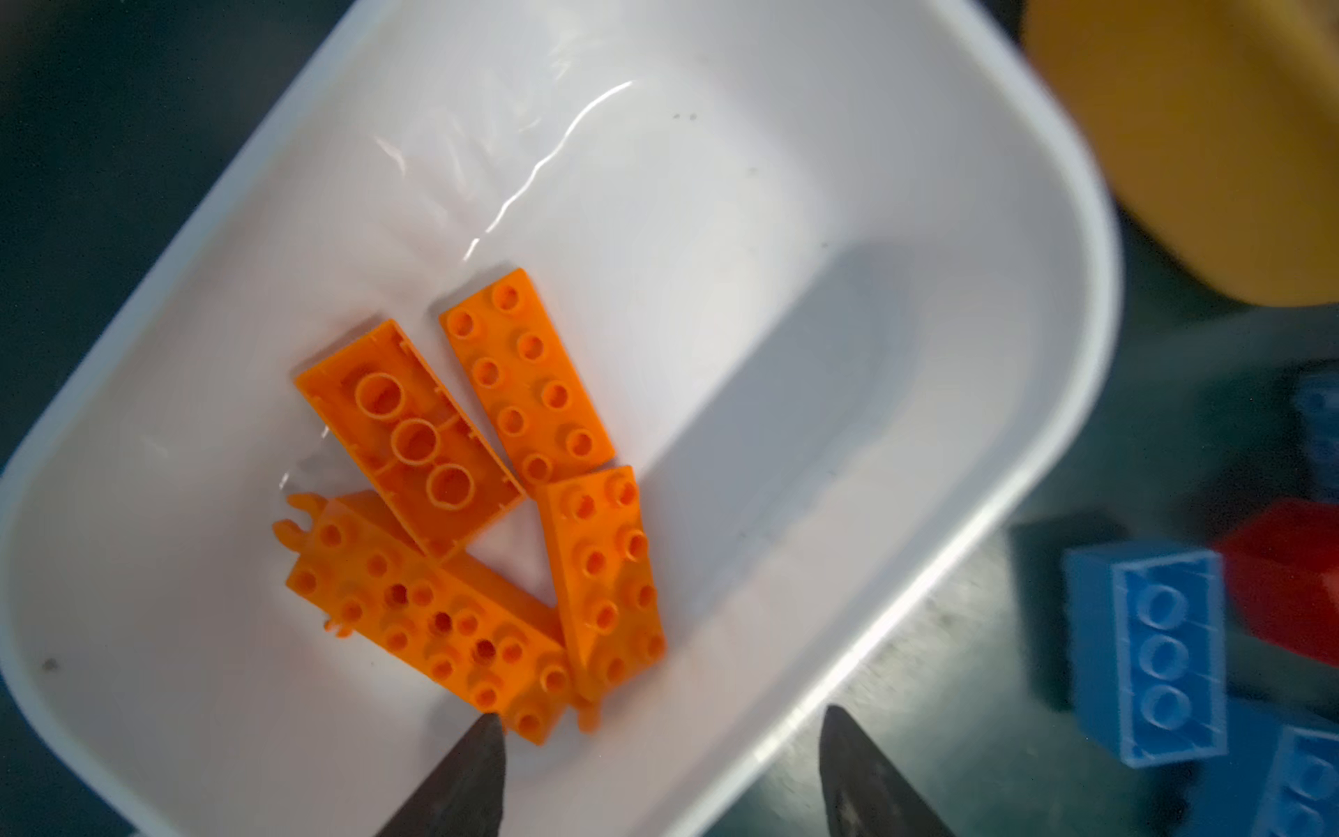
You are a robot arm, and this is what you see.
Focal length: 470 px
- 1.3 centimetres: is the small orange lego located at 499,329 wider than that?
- yes
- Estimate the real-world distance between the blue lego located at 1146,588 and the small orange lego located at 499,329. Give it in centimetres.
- Approximately 22.5 centimetres.
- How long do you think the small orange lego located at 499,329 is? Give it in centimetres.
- 6.1 centimetres end to end.
